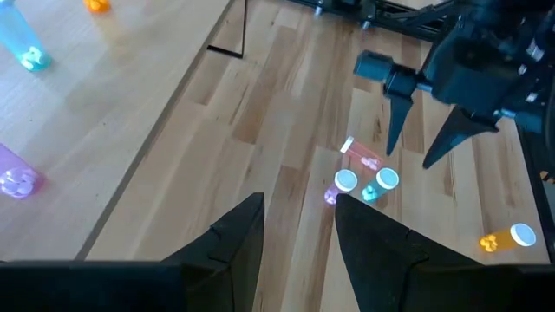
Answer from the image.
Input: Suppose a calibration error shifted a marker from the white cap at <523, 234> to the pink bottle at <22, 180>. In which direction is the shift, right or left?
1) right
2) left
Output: 2)
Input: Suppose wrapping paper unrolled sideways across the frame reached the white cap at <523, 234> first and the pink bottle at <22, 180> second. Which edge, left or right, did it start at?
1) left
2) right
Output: 2)
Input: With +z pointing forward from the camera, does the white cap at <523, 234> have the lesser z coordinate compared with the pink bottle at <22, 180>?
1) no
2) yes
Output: 1)
